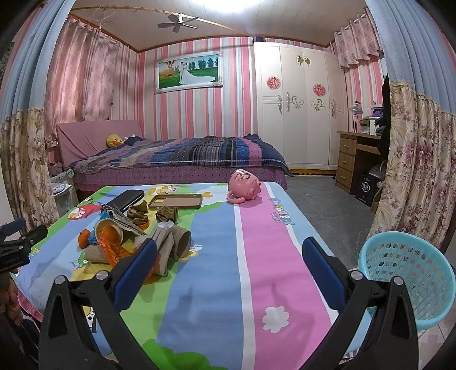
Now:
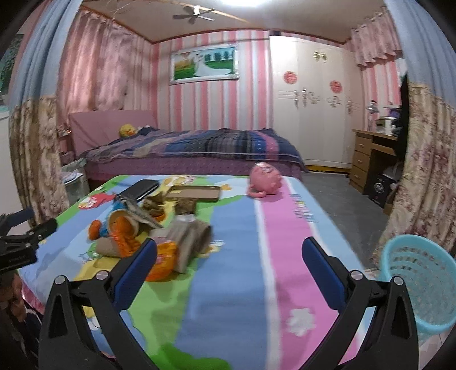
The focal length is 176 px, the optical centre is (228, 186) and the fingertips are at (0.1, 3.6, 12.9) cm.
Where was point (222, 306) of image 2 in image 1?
[200, 305]
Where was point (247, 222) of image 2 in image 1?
[226, 228]
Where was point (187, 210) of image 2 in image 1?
[167, 218]
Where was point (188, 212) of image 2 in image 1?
[167, 219]
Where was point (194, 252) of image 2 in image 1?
[174, 257]
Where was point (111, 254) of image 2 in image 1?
[99, 261]
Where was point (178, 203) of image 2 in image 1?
[159, 211]
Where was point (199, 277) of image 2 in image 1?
[179, 279]
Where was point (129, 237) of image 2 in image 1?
[115, 244]
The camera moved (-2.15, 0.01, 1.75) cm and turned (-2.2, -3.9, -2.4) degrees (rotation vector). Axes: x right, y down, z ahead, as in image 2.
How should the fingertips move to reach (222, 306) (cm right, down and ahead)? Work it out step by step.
Match in image 1: (200, 305)
Lens distortion: too large to triangulate
Depth: about 17.2 cm
Right of the camera: about -0.8 cm
Down from the camera: about 14.1 cm
From the fingertips = (right, down, depth) - fingertips = (-0.8, 14.1, 17.2) - (0.1, 3.6, 12.9) = (-0.9, 10.5, 4.3) cm
Between the fingers? no
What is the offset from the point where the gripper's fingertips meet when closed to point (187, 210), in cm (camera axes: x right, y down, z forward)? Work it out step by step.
Match in image 1: (167, 218)
Lens distortion: small
Corrected for the turn = (167, 218) rotated by (2.2, 3.9, 2.4) degrees = (179, 208)
Shift in x = 179 - 187 = -8 px, too small to triangulate
Depth: about 34.4 cm
Right of the camera: about -8.2 cm
Down from the camera: about 4.8 cm
From the fingertips = (right, down, depth) - fingertips = (-8.2, 4.8, 34.4) - (0.1, 3.6, 12.9) = (-8.3, 1.2, 21.5) cm
Between the fingers? no
